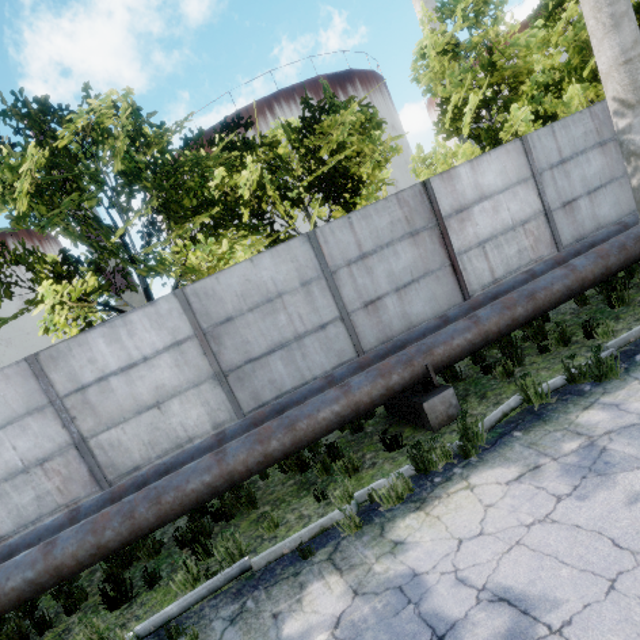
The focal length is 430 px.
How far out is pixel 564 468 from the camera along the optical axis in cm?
466

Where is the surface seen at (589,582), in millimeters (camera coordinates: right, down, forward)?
(2044, 2013, 3264)

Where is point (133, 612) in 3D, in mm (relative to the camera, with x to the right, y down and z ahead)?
(-2417, 3793, 5136)

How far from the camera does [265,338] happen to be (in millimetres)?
8806

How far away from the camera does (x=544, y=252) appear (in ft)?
36.5

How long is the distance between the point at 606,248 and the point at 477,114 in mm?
7972

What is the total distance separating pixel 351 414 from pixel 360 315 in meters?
3.61

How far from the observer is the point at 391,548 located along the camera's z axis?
14.6ft

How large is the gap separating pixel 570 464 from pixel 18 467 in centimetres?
870

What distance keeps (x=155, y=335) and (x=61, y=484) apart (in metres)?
3.29

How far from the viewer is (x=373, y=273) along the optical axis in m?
9.58

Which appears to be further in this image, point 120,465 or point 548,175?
point 548,175

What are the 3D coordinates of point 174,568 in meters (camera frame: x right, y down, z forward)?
(-2.09, 3.57, 5.77)

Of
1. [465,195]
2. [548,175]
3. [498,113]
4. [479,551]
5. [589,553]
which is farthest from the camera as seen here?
[498,113]

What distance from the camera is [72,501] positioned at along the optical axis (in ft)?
25.1

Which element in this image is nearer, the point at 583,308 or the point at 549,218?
the point at 583,308

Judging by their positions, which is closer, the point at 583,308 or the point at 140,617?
the point at 140,617

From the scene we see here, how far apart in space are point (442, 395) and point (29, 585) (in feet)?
20.0

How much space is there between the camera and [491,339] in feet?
23.0

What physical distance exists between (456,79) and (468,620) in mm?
14417

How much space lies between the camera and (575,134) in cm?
1147

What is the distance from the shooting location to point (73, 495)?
25.1 ft

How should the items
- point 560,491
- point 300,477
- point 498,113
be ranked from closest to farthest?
point 560,491 < point 300,477 < point 498,113
